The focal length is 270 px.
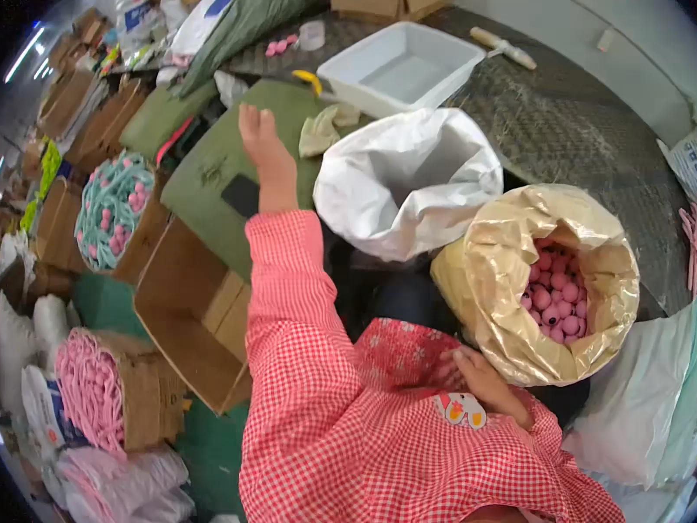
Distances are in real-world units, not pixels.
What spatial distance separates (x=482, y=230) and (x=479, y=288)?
3.06 inches

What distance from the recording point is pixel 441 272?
0.53m

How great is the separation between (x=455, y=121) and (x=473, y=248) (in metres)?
0.29

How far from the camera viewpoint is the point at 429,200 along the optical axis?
496 millimetres

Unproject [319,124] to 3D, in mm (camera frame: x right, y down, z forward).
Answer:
(-77, -339, 598)

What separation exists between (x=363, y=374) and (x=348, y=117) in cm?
58.5

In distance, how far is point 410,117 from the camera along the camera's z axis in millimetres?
473

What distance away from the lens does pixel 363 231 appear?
46.5 cm

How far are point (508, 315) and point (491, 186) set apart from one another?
29.0cm

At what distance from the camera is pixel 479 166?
1.523 ft

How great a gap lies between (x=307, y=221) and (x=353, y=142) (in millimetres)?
236

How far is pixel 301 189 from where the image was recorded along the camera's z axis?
1.910 ft

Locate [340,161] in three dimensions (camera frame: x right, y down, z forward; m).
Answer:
(-0.017, -0.198, 0.503)

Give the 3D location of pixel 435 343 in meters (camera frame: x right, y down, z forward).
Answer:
(0.172, 0.164, 0.495)

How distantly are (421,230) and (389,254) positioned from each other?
0.08 metres

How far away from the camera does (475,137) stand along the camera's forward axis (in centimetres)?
43.8

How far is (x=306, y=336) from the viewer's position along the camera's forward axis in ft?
0.93

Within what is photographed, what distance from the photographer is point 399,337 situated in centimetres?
48.9
